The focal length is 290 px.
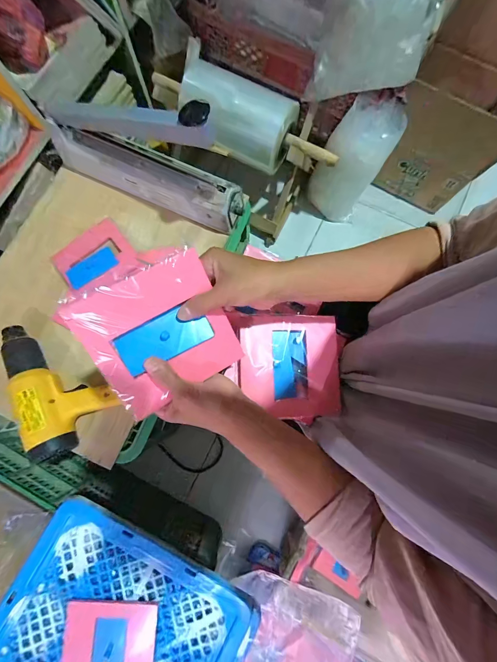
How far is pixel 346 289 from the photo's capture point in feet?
1.072

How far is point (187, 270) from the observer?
0.969 feet

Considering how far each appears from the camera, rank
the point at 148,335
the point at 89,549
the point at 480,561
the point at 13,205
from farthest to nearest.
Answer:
the point at 13,205
the point at 89,549
the point at 148,335
the point at 480,561

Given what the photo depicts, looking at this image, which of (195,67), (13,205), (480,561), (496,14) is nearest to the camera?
(480,561)

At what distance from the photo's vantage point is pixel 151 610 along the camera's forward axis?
1.518 ft

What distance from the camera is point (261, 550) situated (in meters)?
0.762

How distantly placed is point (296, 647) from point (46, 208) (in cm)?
105.9

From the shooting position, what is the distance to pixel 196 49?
714 mm

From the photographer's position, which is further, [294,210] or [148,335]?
[294,210]

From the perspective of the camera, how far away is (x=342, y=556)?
281 mm

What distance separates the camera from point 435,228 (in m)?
0.316

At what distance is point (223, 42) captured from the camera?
2.530 ft

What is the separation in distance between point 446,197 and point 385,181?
0.194 meters

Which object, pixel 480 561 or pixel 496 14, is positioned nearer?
pixel 480 561

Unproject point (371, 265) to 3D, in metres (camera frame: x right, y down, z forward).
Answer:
(0.138, -0.074, 0.320)

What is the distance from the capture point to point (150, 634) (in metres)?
0.454

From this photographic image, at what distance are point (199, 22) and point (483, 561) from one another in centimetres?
112.8

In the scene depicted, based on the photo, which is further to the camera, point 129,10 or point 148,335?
point 129,10

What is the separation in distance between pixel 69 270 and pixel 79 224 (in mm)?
111

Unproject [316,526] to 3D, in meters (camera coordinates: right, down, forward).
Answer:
(0.070, 0.201, 0.293)

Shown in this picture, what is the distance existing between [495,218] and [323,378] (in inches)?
9.90

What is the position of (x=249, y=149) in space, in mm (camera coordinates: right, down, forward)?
(2, -475, 748)

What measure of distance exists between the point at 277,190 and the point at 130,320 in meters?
0.864
